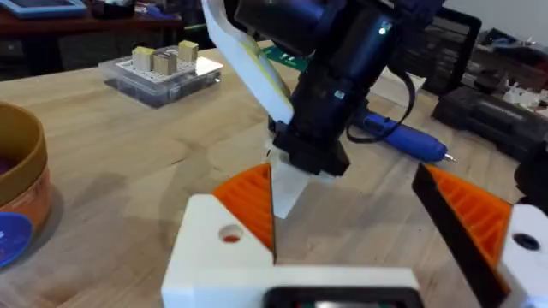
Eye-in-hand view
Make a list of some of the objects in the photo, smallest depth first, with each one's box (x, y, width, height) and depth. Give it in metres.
- clear plastic box: [98, 46, 125, 62]; 0.510 m
- small wooden block: [132, 47, 22, 25]; 0.534 m
- small wooden block: [153, 52, 24, 23]; 0.538 m
- blue pen tool: [352, 111, 104, 52]; 0.559 m
- small wooden block: [178, 40, 21, 23]; 0.607 m
- green circuit board: [262, 45, 46, 27]; 0.908 m

